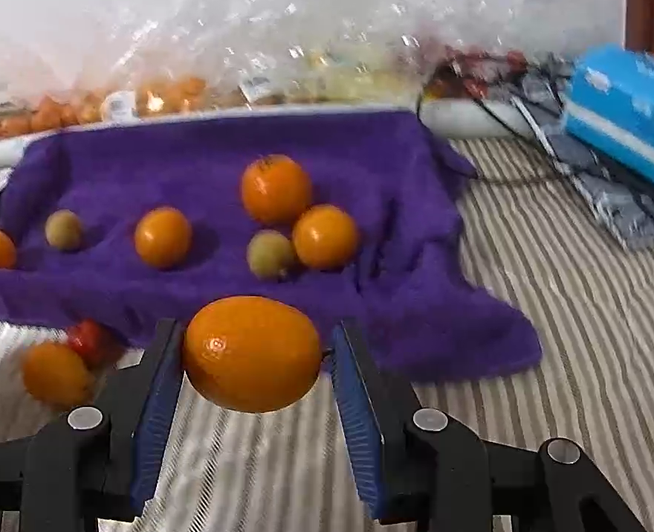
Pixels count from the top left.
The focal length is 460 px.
**Looking at this photo, is pixel (596, 289) or pixel (217, 318) farther from where the picture was taken?
Options: pixel (217, 318) | pixel (596, 289)**
pixel (596, 289)

**Pixel (503, 59) closer than 0.2 metres to the lens?
Options: No | Yes**
No

**Of the two, pixel (29, 452) and pixel (504, 231), which one is farther back?
Options: pixel (504, 231) | pixel (29, 452)**
pixel (504, 231)

**Pixel (61, 407) is it farther from camera than pixel (395, 245)?
Options: Yes | No**
No

**Based on this photo, what's the distance between pixel (29, 452) and pixel (596, 289)?
Options: 0.262 metres | 1.617 metres | 0.881 metres | 0.480 metres**
0.262 metres

